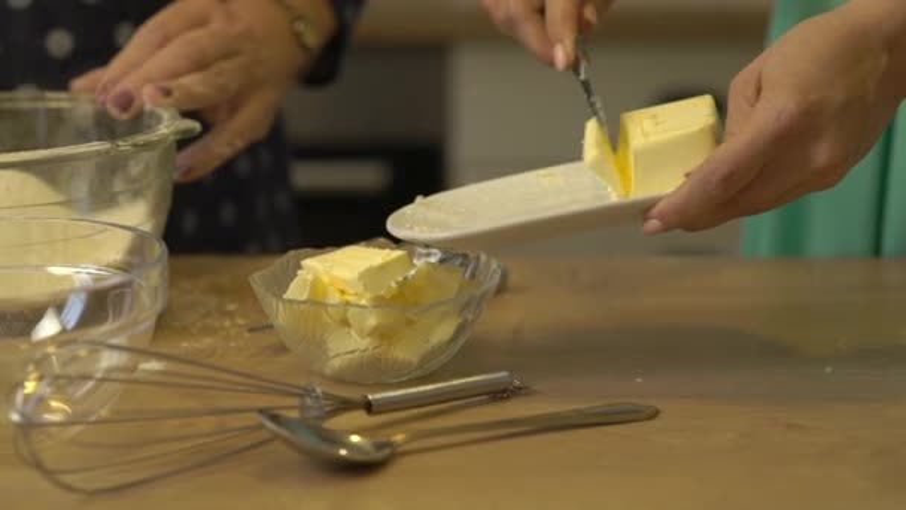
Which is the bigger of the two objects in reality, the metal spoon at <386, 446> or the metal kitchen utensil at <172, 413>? the metal kitchen utensil
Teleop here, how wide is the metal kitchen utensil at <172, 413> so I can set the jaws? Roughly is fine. around 56 mm
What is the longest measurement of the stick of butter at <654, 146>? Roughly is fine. around 70 mm
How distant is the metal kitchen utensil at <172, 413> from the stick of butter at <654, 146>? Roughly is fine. around 279 mm
